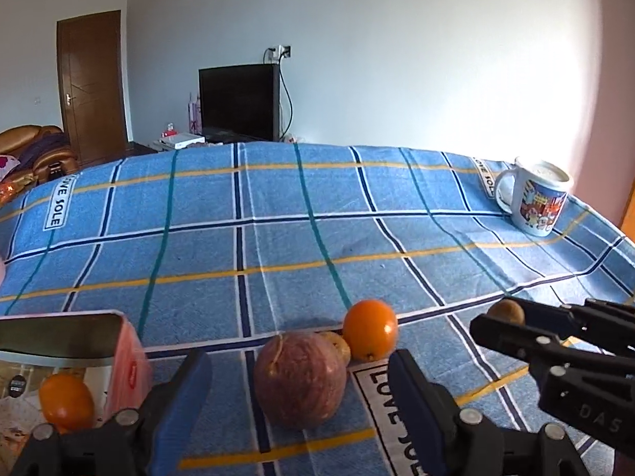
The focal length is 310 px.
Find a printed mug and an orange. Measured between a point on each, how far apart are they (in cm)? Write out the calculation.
Printed mug: pixel (538, 195), depth: about 32.3 cm
Orange: pixel (371, 322), depth: about 18.4 cm
Offset in the image plane: about 31.4 cm
Depth offset = 32.3 - 18.4 = 13.9 cm
Straight-line distance = sqrt(offset in the image plane^2 + depth offset^2) = sqrt(31.4^2 + 13.9^2) = 34.3 cm
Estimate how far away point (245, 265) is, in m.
0.269
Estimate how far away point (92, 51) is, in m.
2.520
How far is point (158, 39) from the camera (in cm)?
221.6
